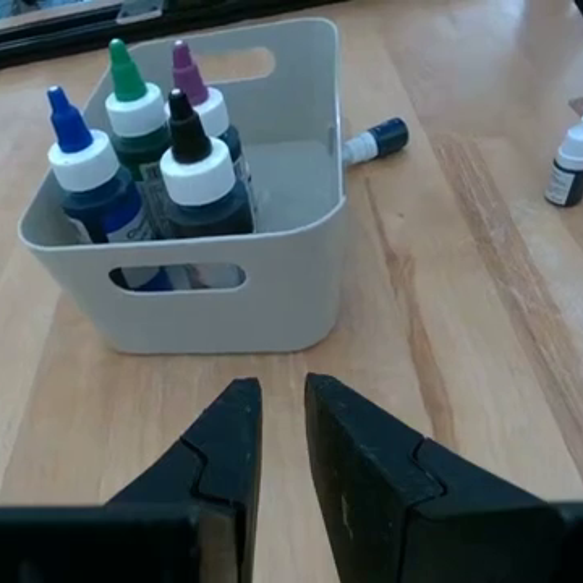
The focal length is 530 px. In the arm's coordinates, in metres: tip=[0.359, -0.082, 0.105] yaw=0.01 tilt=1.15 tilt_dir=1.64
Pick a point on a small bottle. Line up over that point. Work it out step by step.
Small bottle: at (578, 148)
Spot straight below the gripper: (304, 570)
Error right in the picture ≈ 0.157 m
Error up in the picture ≈ 0.170 m
Picture right, in the arm's axes = (cos(yaw), sin(yaw)) = (cos(0.01), sin(0.01)) = (1.000, 0.010)
Picture up, in the arm's axes = (-sin(yaw), cos(yaw)) = (-0.010, 1.000)
Move = error right × picture right + error up × picture up = 0.157 × (1.000, 0.010) + 0.170 × (-0.010, 1.000) = (0.155, 0.172) m
New position = tip + move = (0.359, -0.082) + (0.155, 0.172) = (0.514, 0.090) m
Length of the move = √(0.155² + 0.172²) = 0.232 m
Lined up to begin with (within 0.02 m)? 0.232 ≥ 0.02, so no
